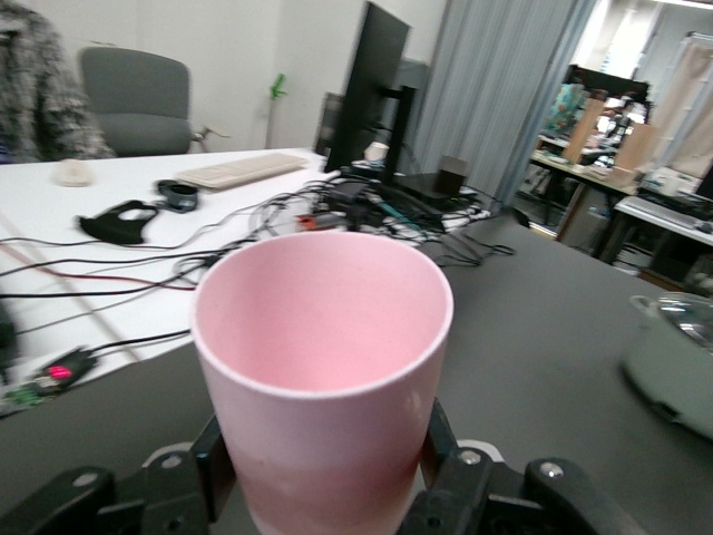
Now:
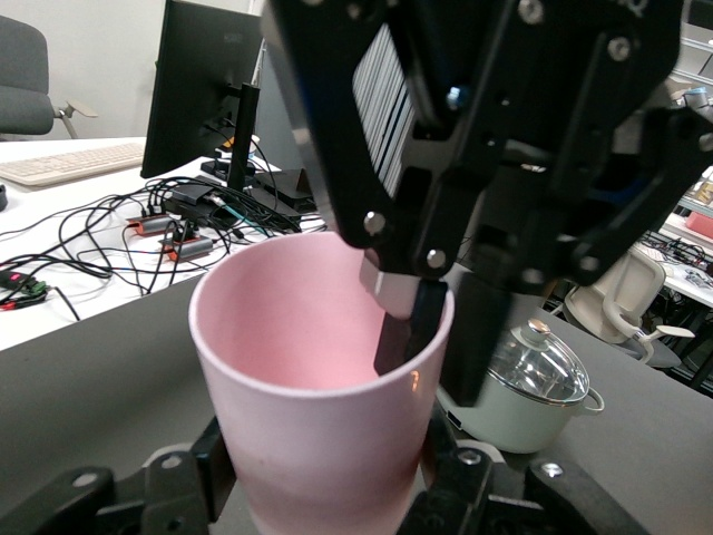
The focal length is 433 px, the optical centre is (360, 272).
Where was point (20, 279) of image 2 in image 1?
hidden
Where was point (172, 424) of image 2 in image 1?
hidden
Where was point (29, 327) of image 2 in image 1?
hidden
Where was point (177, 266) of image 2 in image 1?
hidden
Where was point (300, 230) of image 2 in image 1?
[443, 228]
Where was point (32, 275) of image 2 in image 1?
hidden
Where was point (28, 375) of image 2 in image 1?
hidden
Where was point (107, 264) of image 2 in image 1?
hidden
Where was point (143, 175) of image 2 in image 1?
[324, 172]
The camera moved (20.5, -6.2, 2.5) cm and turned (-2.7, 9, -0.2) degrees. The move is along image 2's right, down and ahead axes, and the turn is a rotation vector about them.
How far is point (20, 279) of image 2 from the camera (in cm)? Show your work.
Match in image 1: hidden, so can't triangulate
Depth: about 68.7 cm
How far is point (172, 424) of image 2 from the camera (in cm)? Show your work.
Match in image 1: hidden, so can't triangulate
Depth: about 56.2 cm
